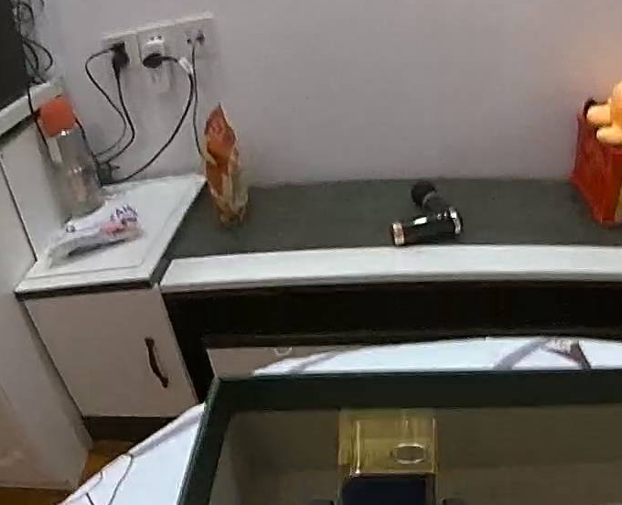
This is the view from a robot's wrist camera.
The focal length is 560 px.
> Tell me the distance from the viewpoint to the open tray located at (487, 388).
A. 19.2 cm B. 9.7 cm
A. 19.2 cm
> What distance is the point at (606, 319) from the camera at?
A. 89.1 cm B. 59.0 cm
A. 89.1 cm
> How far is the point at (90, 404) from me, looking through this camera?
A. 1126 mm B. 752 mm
A. 1126 mm
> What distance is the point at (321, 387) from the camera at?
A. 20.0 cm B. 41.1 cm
A. 20.0 cm
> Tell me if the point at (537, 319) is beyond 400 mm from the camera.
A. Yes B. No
A. Yes
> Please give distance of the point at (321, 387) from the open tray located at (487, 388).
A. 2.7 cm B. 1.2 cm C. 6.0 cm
C. 6.0 cm
